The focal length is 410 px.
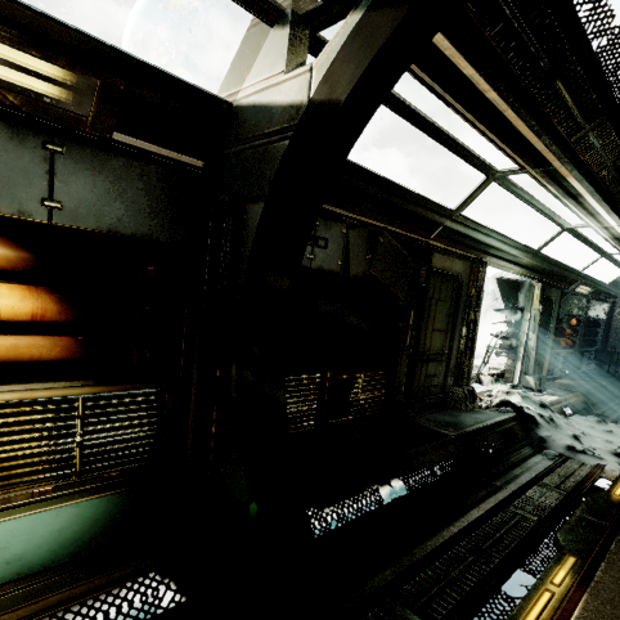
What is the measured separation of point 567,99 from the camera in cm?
393

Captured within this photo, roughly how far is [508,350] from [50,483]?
412 inches

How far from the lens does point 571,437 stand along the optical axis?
23.5 feet

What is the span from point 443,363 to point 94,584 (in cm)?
620

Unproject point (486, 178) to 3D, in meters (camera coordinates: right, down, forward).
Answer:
(2.35, -1.70, 5.63)

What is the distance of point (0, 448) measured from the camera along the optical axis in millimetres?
2791

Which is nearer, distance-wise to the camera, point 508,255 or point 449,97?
point 449,97

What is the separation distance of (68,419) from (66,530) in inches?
31.3

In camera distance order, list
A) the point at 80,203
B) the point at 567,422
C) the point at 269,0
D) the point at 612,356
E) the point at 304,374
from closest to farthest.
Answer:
1. the point at 269,0
2. the point at 80,203
3. the point at 304,374
4. the point at 567,422
5. the point at 612,356

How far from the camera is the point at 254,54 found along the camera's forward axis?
318 cm

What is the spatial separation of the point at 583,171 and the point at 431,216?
182cm

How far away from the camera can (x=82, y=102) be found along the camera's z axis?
9.10 ft

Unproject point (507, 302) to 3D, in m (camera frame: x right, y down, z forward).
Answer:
(5.05, -0.11, 10.59)

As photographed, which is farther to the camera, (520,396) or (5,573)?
(520,396)

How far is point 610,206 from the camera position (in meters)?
6.51

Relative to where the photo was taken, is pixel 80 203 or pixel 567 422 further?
pixel 567 422

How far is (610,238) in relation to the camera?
28.8 ft

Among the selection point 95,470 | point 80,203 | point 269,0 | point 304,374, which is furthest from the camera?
point 304,374

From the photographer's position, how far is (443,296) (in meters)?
6.97

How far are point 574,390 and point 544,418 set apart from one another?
4396 mm

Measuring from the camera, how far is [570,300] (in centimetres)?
1221

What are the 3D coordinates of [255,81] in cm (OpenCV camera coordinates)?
(-39, -163, 315)

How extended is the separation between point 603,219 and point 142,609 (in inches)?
336
